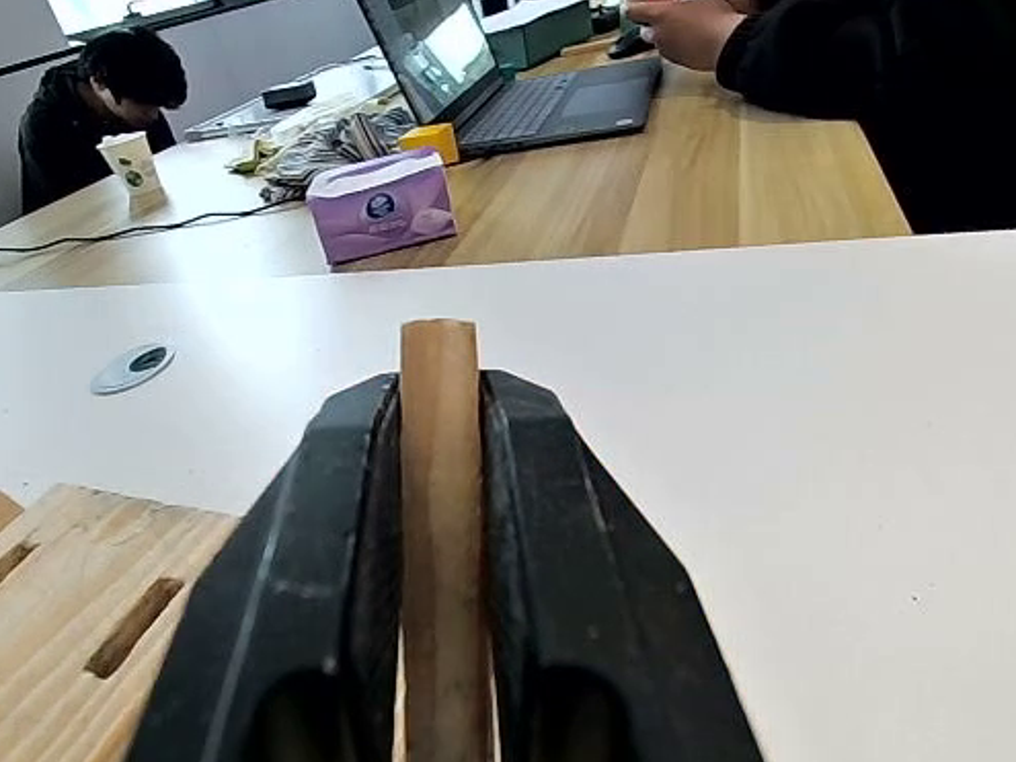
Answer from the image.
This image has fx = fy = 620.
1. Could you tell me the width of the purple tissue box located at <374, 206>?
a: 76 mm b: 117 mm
b
